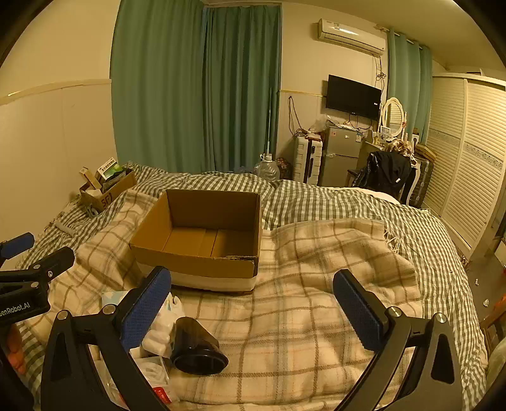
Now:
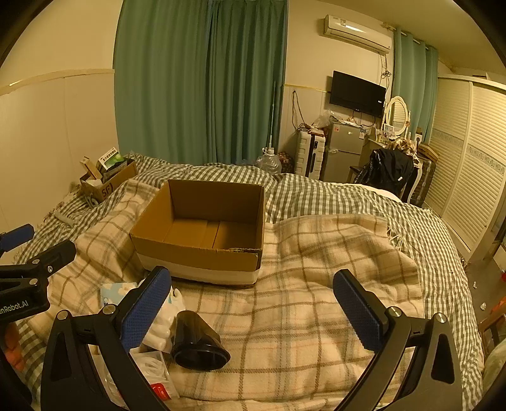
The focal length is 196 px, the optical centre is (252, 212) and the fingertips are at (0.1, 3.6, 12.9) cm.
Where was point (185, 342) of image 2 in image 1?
[184, 347]
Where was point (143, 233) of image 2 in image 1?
[143, 242]
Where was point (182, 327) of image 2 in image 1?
[181, 333]
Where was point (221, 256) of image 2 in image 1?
[219, 264]
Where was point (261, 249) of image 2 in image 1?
[257, 256]
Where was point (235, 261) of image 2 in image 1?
[232, 269]
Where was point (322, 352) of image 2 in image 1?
[319, 356]
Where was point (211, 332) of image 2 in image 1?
[210, 337]
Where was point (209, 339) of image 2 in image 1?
[208, 344]
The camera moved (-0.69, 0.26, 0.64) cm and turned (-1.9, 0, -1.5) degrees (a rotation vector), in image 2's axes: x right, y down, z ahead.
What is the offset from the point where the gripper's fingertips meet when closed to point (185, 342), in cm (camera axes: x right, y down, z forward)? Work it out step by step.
Same point in image 1: (184, 347)
Lens distortion: too large to triangulate
Estimated depth ≈ 14.3 cm
Right of the camera ≈ -6.2 cm
Down from the camera ≈ 12.0 cm
Offset = (right, down, depth) − fingertips = (-6.2, 12.0, 14.3) − (0.1, 3.6, 12.9) = (-6.3, 8.4, 1.4) cm
Would closing now pinch that exact spot? no
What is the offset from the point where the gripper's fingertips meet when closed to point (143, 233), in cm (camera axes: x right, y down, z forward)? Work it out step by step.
Same point in image 1: (143, 242)
Lens distortion: too large to triangulate
Estimated depth ≈ 31.1 cm
Right of the camera ≈ -19.6 cm
Down from the camera ≈ 3.8 cm
Offset = (right, down, depth) − fingertips = (-19.6, 3.8, 31.1) − (0.1, 3.6, 12.9) = (-19.7, 0.2, 18.2) cm
Would closing now pinch that exact spot? no
